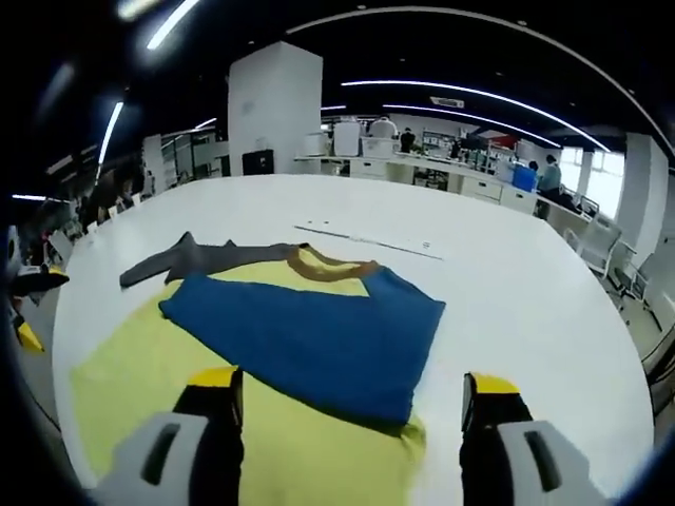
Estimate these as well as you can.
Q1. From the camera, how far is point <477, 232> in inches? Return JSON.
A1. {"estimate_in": 17.6}

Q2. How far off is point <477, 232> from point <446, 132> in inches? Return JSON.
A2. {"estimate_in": 245.6}

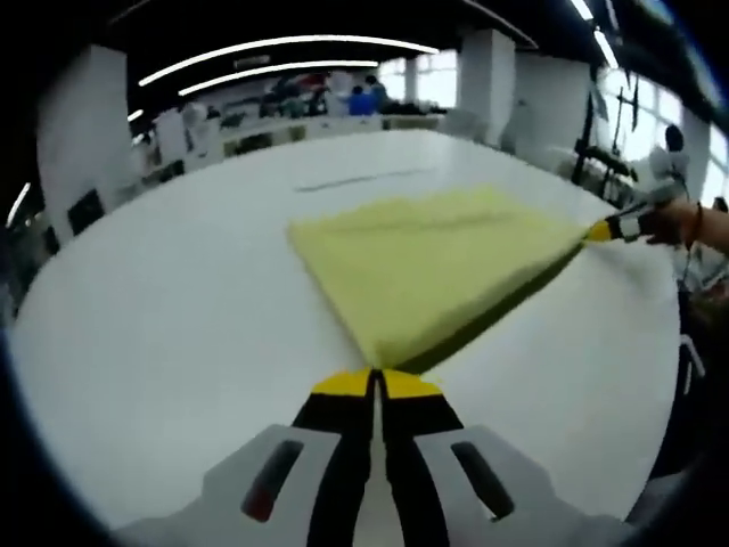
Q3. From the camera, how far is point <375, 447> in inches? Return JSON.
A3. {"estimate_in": 4.1}

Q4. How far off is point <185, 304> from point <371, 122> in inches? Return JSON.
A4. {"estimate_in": 96.7}

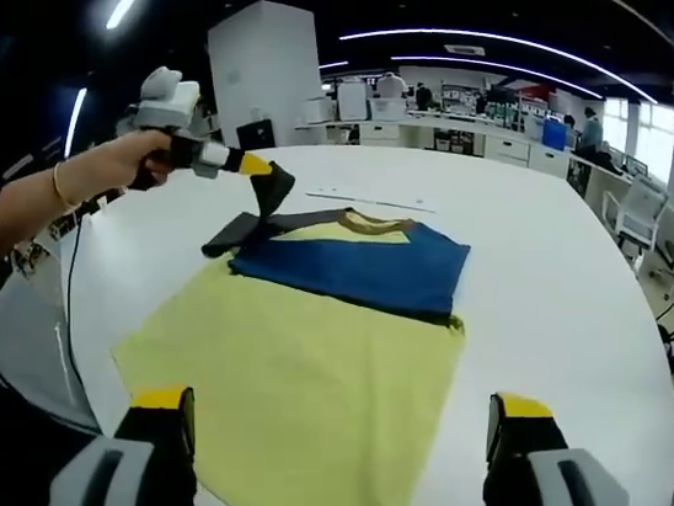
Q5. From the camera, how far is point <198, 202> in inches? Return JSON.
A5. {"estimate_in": 26.5}

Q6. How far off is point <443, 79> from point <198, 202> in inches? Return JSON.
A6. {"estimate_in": 253.2}

